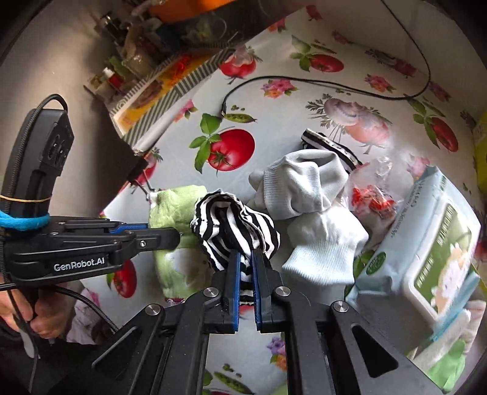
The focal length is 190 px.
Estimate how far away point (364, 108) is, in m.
0.198
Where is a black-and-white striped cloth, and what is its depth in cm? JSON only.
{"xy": [224, 225], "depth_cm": 13.3}
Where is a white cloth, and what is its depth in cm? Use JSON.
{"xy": [305, 181], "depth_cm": 14.7}
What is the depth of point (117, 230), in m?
0.138
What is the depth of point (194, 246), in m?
0.163
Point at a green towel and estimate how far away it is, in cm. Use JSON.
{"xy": [183, 270], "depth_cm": 15.6}
